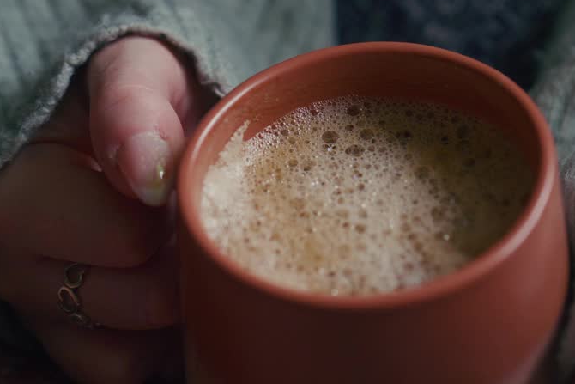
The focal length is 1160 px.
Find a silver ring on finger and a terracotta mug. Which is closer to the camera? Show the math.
Silver ring on finger: at (75, 295), depth ≈ 30.7 cm
Terracotta mug: at (382, 330), depth ≈ 23.3 cm
Compare the depths: 23.3 < 30.7
Closer: terracotta mug
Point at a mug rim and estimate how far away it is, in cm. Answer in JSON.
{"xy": [394, 295], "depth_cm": 23.2}
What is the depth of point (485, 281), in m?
0.236
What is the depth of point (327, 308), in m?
0.232
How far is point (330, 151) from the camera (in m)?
0.287
